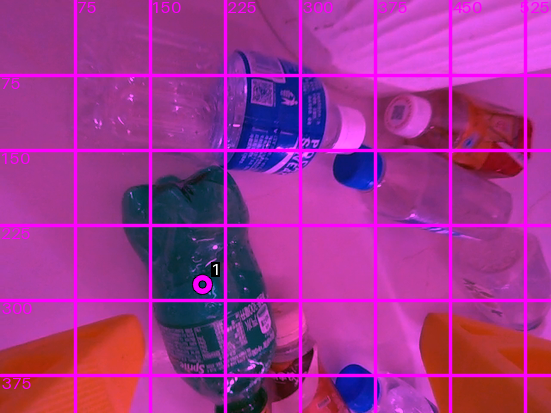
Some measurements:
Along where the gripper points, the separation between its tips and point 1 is 0.058 meters.
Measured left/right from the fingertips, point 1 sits 0.036 meters to the left.
